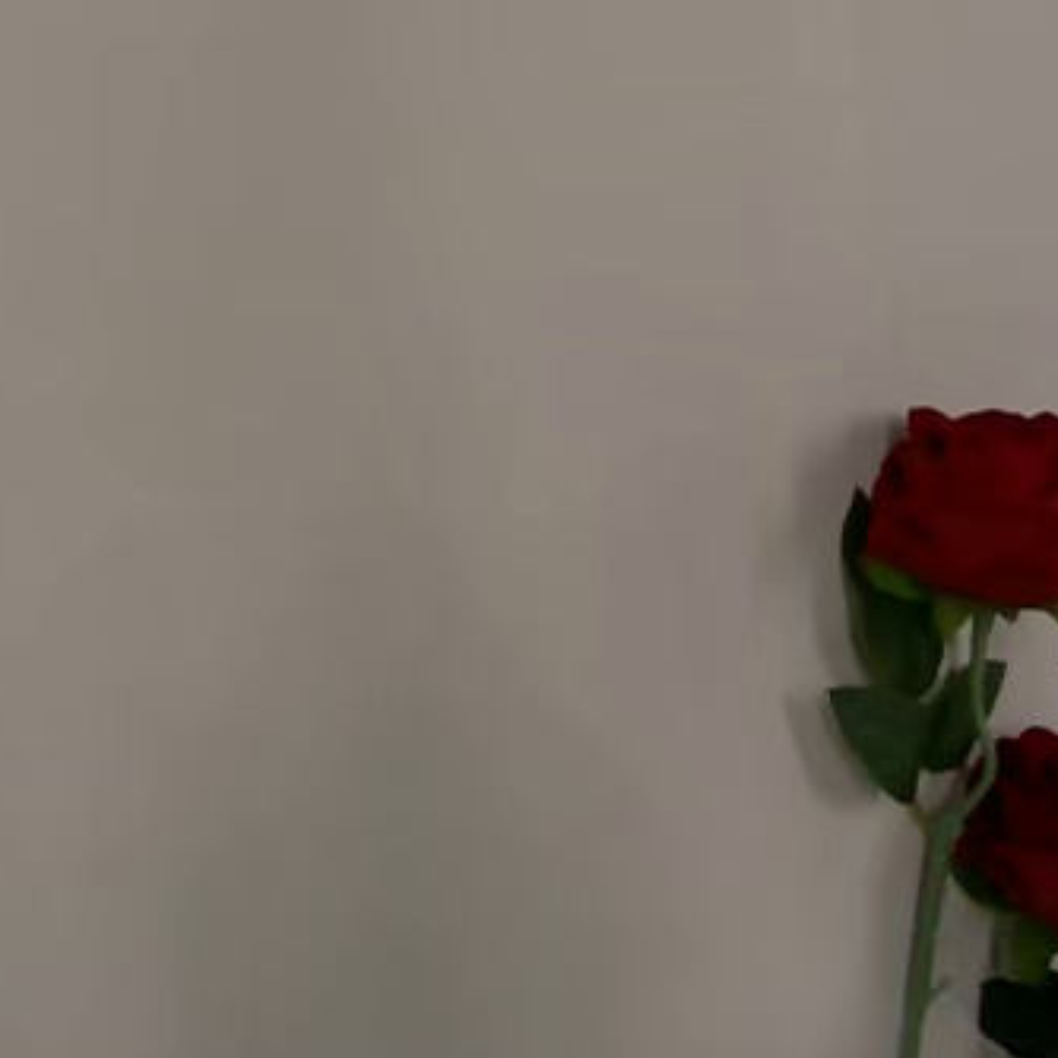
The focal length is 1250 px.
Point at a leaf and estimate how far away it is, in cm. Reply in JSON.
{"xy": [891, 739], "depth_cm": 41.5}
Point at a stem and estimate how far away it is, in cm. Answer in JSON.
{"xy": [939, 844], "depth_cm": 44.0}
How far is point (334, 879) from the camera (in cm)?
34.4
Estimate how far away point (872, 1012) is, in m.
0.432
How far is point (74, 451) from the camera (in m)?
0.317
